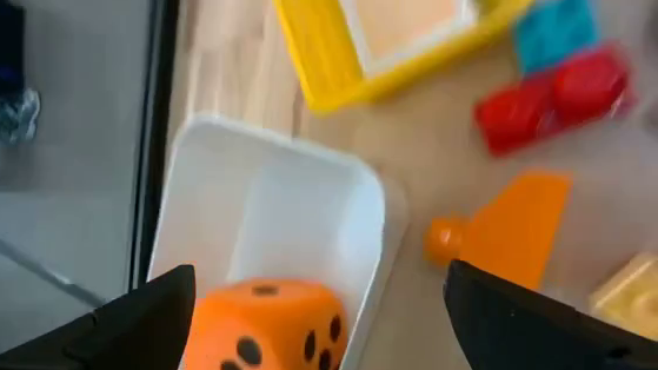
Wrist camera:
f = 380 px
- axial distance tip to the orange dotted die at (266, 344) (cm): 7.0
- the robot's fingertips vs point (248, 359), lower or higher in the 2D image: higher
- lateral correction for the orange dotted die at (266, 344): left
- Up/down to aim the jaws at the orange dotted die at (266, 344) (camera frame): down
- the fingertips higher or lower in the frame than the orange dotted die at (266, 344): higher
